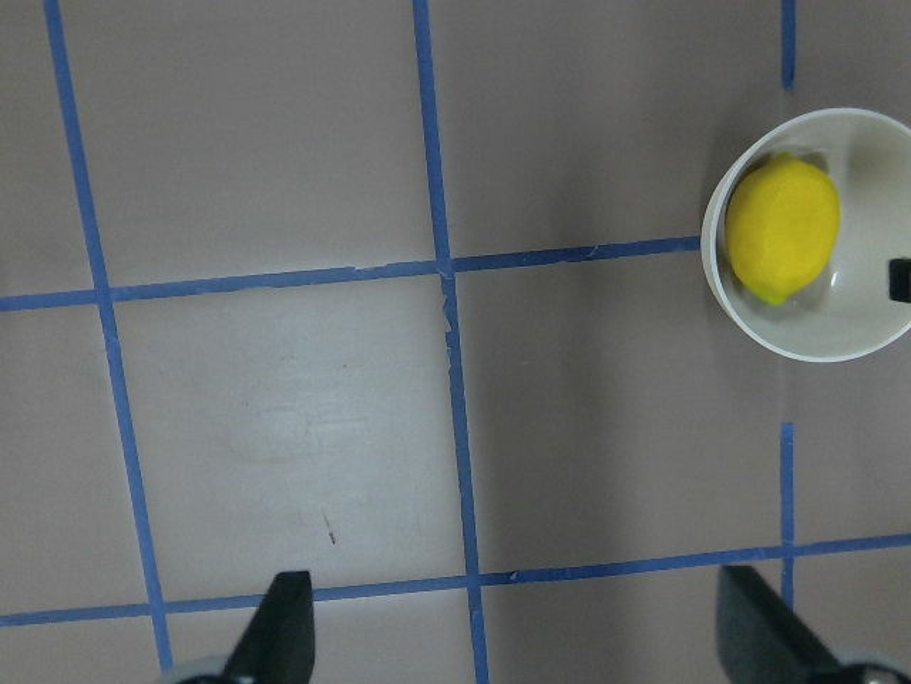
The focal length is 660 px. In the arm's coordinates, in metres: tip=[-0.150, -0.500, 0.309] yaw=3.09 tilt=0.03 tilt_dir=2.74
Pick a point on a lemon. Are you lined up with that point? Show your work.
Lemon: at (783, 210)
Going straight down, the gripper lands at: (467, 370)
Gap right in the image ~ 0.194 m
Gap up in the image ~ 0.105 m
Image right, in the arm's axes = (cos(yaw), sin(yaw)) = (cos(3.09), sin(3.09)) = (-0.999, 0.052)
Image up, in the arm's axes = (-sin(yaw), cos(yaw)) = (-0.052, -0.999)
Move = gap right * image right + gap up * image up = 0.194 * (-0.999, 0.052) + 0.105 * (-0.052, -0.999) = (-0.199, -0.095) m
Goal = tip + move = (-0.150, -0.500) + (-0.199, -0.095) = (-0.349, -0.595) m
Length of the move = sqrt((-0.199)**2 + (-0.095)**2) = 0.221 m
Lined up (within 0.02 m)? 0.221 >= 0.02, so no
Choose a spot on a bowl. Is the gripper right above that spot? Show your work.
Bowl: at (843, 317)
Going straight down, the gripper lands at: (467, 370)
Gap right in the image ~ 0.254 m
Gap up in the image ~ 0.035 m
Image right, in the arm's axes = (cos(yaw), sin(yaw)) = (cos(3.09), sin(3.09)) = (-0.999, 0.052)
Image up, in the arm's axes = (-sin(yaw), cos(yaw)) = (-0.052, -0.999)
Move = gap right * image right + gap up * image up = 0.254 * (-0.999, 0.052) + 0.035 * (-0.052, -0.999) = (-0.256, -0.022) m
Goal = tip + move = (-0.150, -0.500) + (-0.256, -0.022) = (-0.406, -0.522) m
Length of the move = sqrt((-0.256)**2 + (-0.022)**2) = 0.257 m
Lined up (within 0.02 m)? 0.257 >= 0.02, so no
